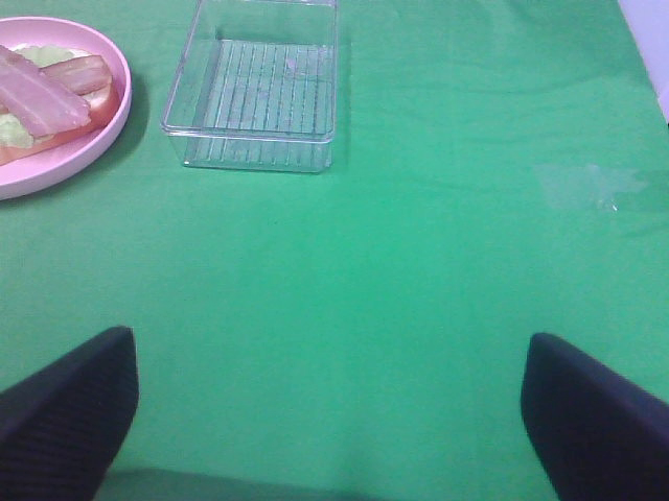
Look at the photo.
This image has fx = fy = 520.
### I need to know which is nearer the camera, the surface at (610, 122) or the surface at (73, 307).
surface at (73, 307)

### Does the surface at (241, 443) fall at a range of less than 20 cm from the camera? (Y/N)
N

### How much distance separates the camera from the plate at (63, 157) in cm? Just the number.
42.5

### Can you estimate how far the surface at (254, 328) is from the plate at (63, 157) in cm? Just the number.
21.8

